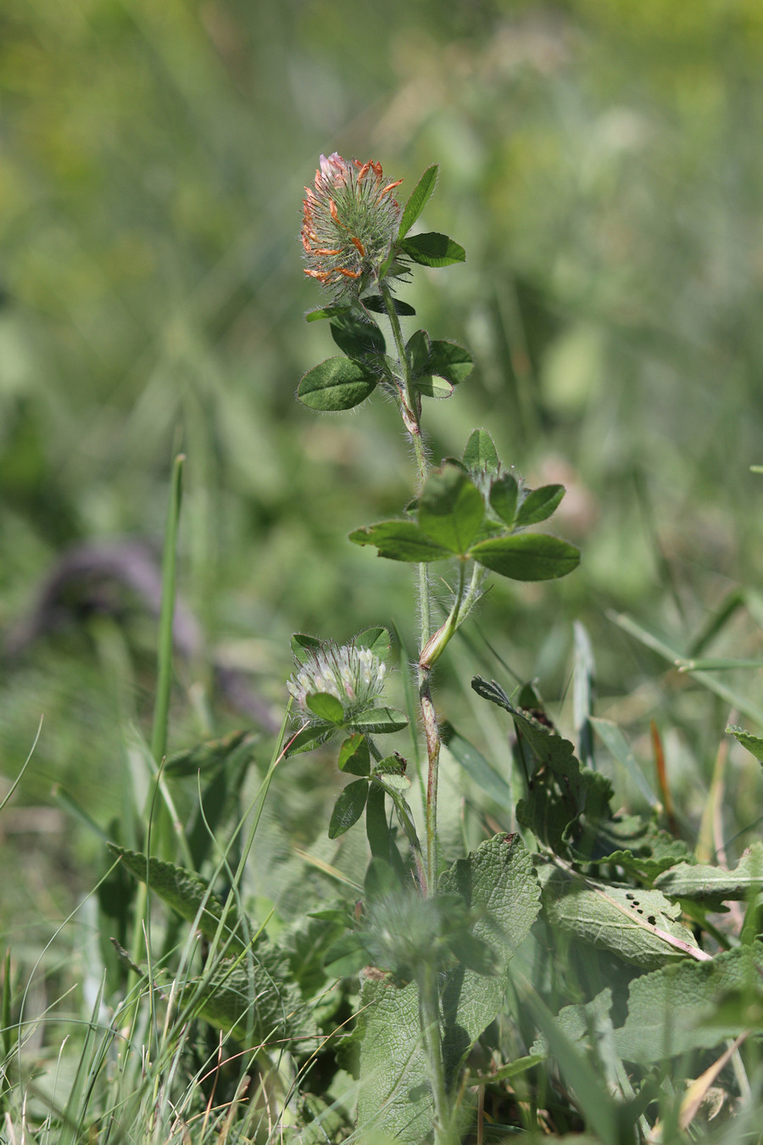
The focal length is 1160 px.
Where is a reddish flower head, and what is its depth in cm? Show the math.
Position in the image: (348, 223)
Edges: (339, 294), (356, 159)
Size in the image = sqrt((356 - 339)**2 + (294 - 159)**2) = 136 px
Real size ~ 2.1 cm
Distance from the camera = focal length * real size / size in the image = 1160 * 2.1 / 136 = 17.9 cm
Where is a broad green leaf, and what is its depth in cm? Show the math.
Position in the image: (494, 928)
Edges: (451, 1081), (508, 836)
Size in the image = sqrt((508 - 451)**2 + (1081 - 836)**2) = 252 px
Real size ~ 3.8 cm
Distance from the camera = focal length * real size / size in the image = 1160 * 3.8 / 252 = 17.5 cm
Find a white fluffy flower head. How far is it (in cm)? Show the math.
Position in the image: (340, 678)
Edges: (288, 680), (385, 676)
Size in the image = sqrt((385 - 288)**2 + (680 - 676)**2) = 97 px
Real size ~ 1.5 cm
Distance from the camera = focal length * real size / size in the image = 1160 * 1.5 / 97 = 17.9 cm
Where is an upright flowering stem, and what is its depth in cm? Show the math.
Position in the image: (425, 597)
Edges: (383, 285), (434, 890)
Size in the image = sqrt((434 - 383)**2 + (890 - 285)**2) = 607 px
Real size ~ 9.4 cm
Distance from the camera = focal length * real size / size in the image = 1160 * 9.4 / 607 = 18.0 cm
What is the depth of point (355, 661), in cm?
17.9
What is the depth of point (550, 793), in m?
0.20
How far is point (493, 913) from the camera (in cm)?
17.8
